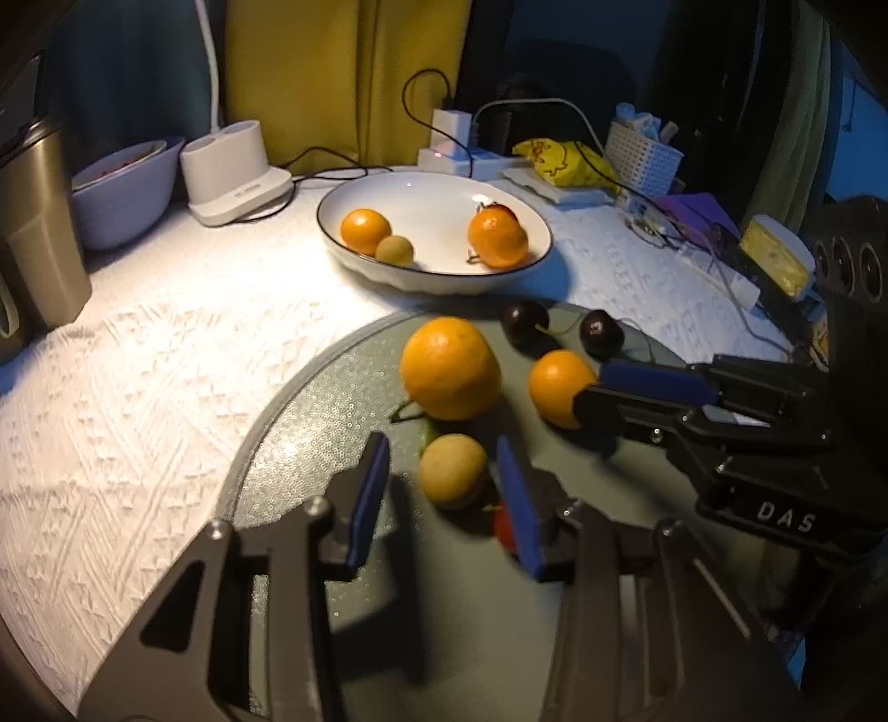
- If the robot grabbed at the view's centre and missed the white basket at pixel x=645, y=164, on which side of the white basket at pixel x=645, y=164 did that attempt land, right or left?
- left
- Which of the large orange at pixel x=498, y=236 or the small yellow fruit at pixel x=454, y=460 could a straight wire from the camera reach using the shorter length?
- the small yellow fruit
